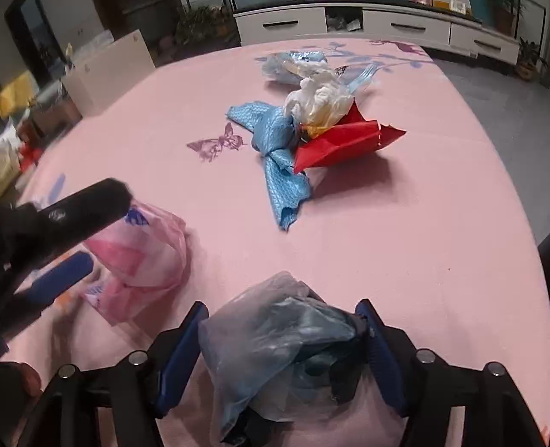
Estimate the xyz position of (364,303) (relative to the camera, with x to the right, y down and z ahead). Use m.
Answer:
(0.038, 0.034, 0.105)

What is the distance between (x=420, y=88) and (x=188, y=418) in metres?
0.36

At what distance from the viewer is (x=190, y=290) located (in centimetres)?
14.6

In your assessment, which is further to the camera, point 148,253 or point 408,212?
point 408,212

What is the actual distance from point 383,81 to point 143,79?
19.75 inches

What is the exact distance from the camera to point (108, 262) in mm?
107

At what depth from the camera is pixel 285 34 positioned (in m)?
1.45

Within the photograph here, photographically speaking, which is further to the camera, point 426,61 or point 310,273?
point 426,61

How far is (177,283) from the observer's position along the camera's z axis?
0.456 feet

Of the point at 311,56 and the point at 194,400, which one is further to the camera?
the point at 311,56

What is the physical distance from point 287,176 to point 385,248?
81 millimetres

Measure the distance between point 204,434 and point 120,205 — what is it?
11.2 cm

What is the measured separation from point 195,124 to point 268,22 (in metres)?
1.68

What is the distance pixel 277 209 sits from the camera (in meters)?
0.16

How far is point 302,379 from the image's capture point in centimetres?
7.7

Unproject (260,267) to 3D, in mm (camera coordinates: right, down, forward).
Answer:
(-8, 25, 147)

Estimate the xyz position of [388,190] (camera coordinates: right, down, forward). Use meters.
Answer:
(0.075, -0.023, 0.163)

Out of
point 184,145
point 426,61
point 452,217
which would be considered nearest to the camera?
point 452,217

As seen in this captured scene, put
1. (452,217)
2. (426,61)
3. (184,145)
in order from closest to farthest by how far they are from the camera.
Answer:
(452,217)
(184,145)
(426,61)

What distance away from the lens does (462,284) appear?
11.6 cm

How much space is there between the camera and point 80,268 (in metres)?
0.14

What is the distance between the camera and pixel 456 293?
0.11 m

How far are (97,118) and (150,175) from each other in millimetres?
331
